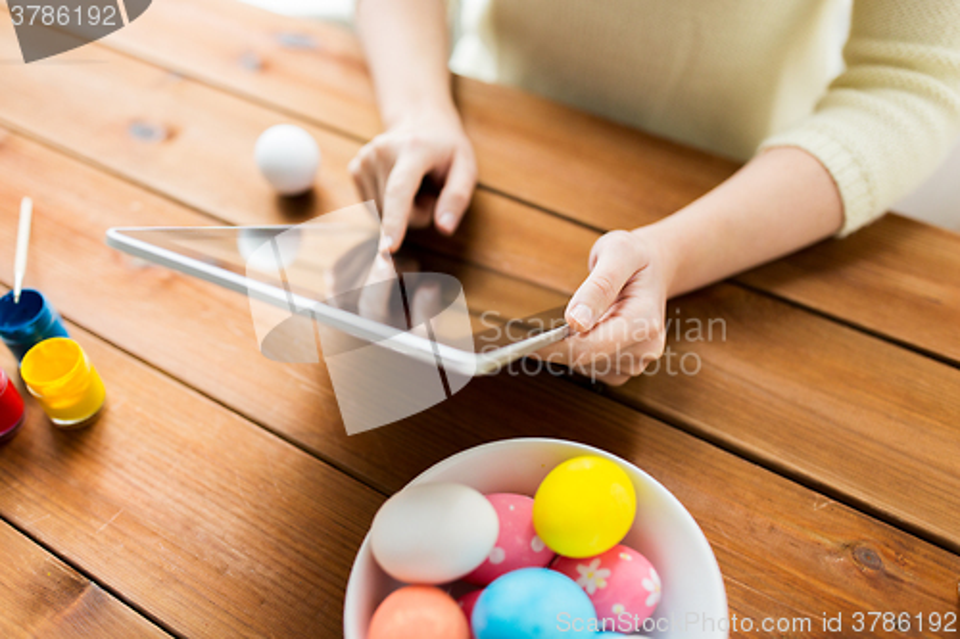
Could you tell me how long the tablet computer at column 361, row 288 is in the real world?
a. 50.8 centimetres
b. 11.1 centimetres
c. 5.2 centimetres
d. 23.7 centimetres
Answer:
d
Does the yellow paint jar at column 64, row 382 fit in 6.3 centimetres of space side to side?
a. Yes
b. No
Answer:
a
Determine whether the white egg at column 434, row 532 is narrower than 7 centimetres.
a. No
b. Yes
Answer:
b
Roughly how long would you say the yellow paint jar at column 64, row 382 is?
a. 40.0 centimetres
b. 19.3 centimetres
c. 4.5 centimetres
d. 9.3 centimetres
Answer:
c
